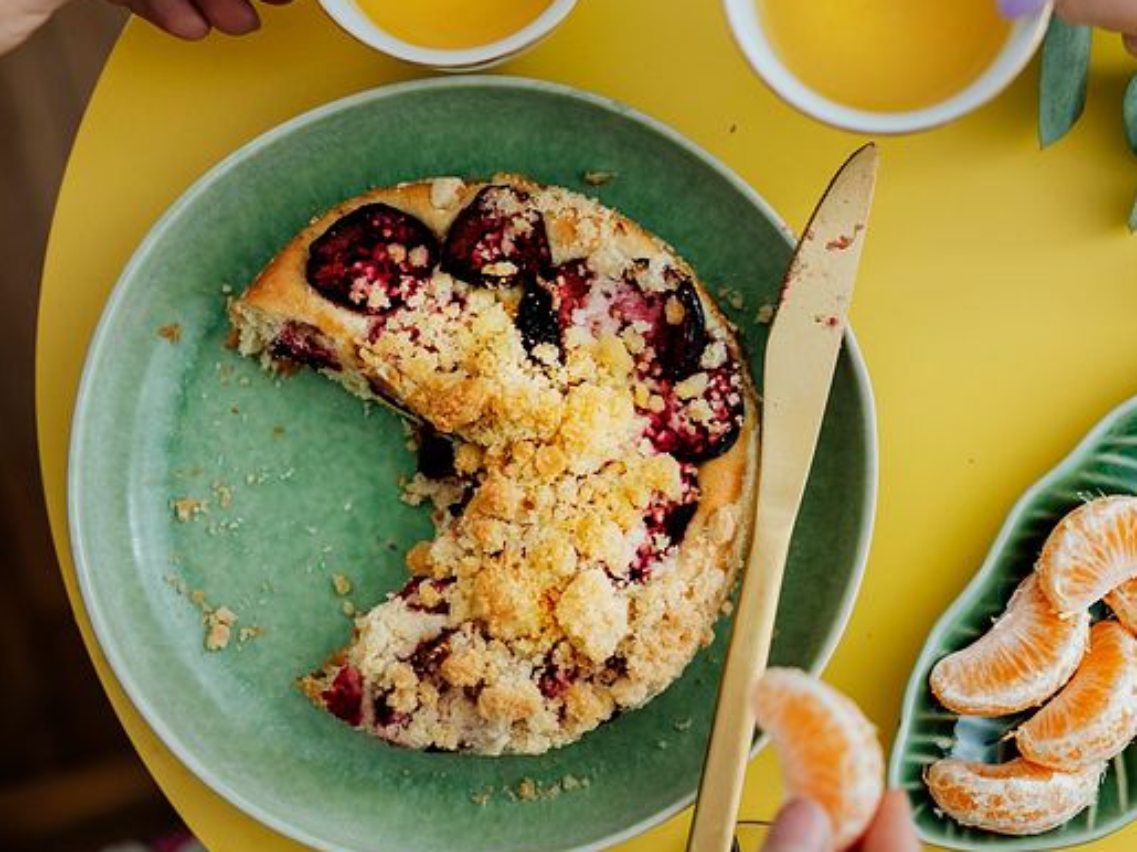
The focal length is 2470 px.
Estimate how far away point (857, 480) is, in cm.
66.1
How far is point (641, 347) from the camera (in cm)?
65.9
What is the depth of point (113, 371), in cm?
66.2
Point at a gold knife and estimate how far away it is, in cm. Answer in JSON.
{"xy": [771, 535], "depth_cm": 64.7}
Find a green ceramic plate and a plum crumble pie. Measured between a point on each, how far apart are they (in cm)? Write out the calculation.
Green ceramic plate: pixel (347, 473), depth ~ 67.7 cm
Plum crumble pie: pixel (522, 453), depth ~ 64.9 cm
Difference across the image ~ 5.1 cm
Depth difference = 67.7 - 64.9 = 2.8 cm
Distance = sqrt(difference across the image**2 + depth difference**2) = sqrt(5.1**2 + 2.8**2) = 5.8 cm
